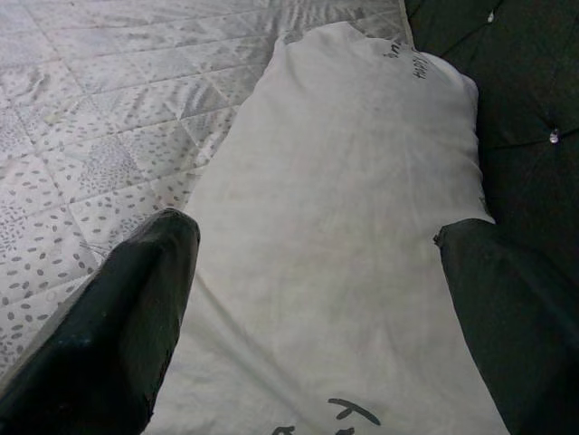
**Question:** Find the depth of point <226, 54>. Give it in inches. A rough figure will do.
**Answer:** 28 inches.

**Question:** Give the 3D distance separating point <354, 279> and point <213, 345>. Give it in inches. A rough figure will do.
**Answer:** 4 inches.

**Question:** Point <80, 131> or point <213, 345>: which one is farther away from the camera?
**Answer:** Point <80, 131>.

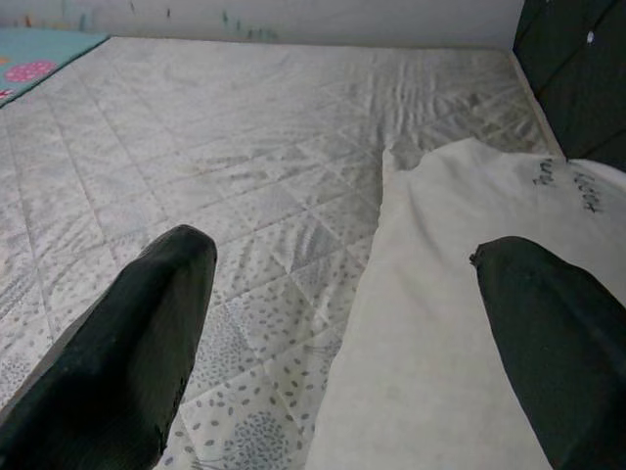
**Question:** Find the depth of point <396, 246>. Give it in inches. A rough figure will do.
**Answer:** 16 inches.

**Question:** Give the 3D distance separating point <338, 375> and point <396, 246>. Give it in inches. A rough figure will do.
**Answer:** 5 inches.

**Question:** Point <248, 207> or point <593, 220>: which one is farther away from the camera?
**Answer:** Point <248, 207>.

